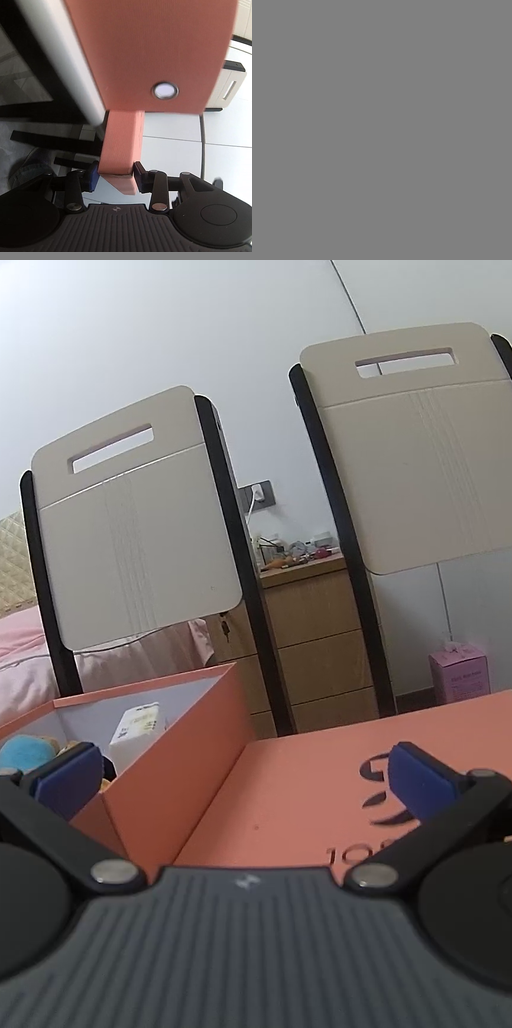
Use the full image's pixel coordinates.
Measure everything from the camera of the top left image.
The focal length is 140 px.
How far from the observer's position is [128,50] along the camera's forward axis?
0.098m

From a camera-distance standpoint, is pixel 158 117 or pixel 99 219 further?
pixel 158 117

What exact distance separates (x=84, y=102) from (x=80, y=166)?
1.969 ft

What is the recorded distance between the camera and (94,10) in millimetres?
72

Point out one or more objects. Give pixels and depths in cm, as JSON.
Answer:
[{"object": "big orange box lid", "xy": [149, 54], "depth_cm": 9.9}]

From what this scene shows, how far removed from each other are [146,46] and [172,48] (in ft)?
0.062

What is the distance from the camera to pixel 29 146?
50.8 centimetres

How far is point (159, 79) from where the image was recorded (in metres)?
0.118

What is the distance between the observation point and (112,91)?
138 millimetres

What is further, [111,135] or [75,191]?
[111,135]

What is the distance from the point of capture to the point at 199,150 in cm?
64.1

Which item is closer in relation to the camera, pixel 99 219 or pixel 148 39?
pixel 99 219

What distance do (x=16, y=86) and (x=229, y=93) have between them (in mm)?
934

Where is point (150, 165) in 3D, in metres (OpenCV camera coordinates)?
(0.112, 0.175, 0.636)

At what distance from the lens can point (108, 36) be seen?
8.9 centimetres

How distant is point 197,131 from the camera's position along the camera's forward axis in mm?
684

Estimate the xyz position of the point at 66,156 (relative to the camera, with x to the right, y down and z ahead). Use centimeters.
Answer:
(-30.7, 15.6, 69.3)
